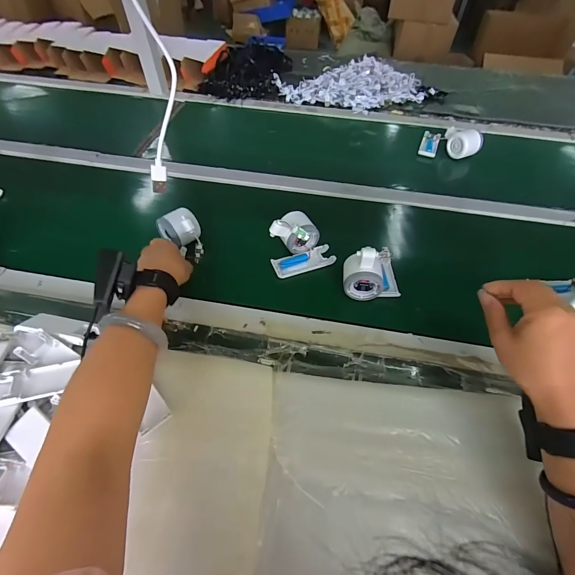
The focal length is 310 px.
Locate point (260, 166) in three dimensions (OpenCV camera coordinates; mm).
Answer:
(-69, -310, 800)

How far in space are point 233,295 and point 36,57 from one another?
1.122 metres

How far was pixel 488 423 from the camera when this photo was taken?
1.226 ft

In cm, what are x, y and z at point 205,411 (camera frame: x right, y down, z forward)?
(-9.8, 14.8, 37.5)

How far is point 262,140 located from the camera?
81.5 cm

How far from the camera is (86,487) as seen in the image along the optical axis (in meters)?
0.222

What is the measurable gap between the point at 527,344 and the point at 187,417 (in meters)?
0.364

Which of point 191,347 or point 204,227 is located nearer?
point 191,347

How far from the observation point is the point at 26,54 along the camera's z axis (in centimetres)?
101.8

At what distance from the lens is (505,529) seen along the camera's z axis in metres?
0.312

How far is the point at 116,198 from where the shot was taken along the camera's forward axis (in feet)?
2.290

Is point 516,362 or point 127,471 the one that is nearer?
point 127,471

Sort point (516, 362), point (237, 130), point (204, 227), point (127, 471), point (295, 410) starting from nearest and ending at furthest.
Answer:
point (127, 471) → point (516, 362) → point (295, 410) → point (204, 227) → point (237, 130)

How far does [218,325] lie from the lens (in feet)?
1.498

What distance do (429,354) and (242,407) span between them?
0.856ft

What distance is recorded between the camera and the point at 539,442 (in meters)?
0.312

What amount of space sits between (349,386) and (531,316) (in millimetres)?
212

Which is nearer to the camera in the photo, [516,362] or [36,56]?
[516,362]

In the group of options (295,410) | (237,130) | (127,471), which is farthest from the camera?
(237,130)

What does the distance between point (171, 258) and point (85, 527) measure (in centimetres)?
29.9

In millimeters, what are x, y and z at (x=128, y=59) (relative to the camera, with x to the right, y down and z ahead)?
(-471, -677, 929)

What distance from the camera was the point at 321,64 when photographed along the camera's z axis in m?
1.049

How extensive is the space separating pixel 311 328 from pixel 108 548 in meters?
0.311
